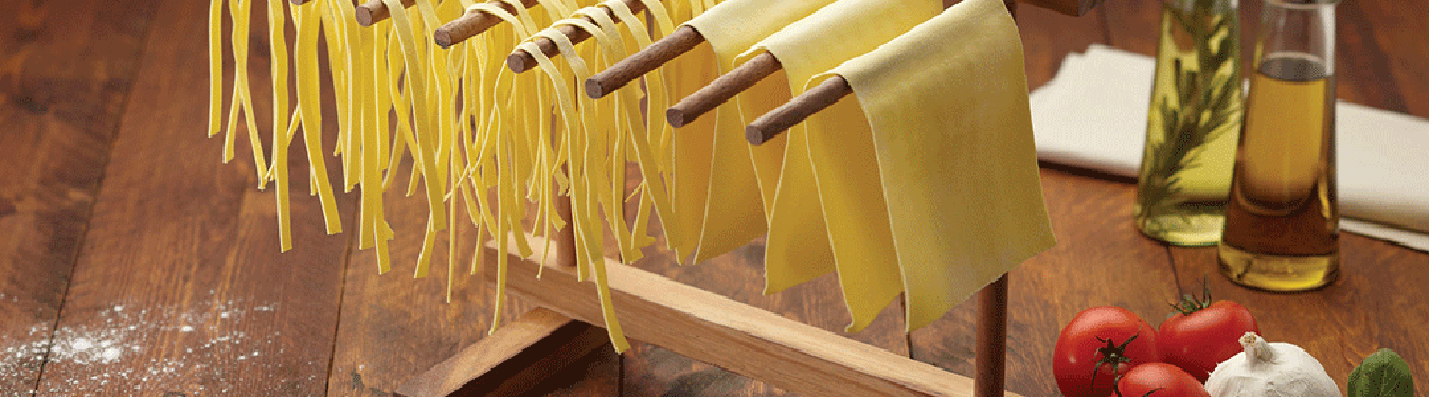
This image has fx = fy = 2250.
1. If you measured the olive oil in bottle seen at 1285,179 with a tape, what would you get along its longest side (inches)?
5.5 in
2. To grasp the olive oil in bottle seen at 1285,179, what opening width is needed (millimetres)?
59 mm
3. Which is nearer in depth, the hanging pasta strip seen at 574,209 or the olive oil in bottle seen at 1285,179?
the hanging pasta strip
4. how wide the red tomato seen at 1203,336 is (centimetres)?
5.0 cm
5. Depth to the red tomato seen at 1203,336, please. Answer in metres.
1.157 m
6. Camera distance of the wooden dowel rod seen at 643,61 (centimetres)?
92.2 cm
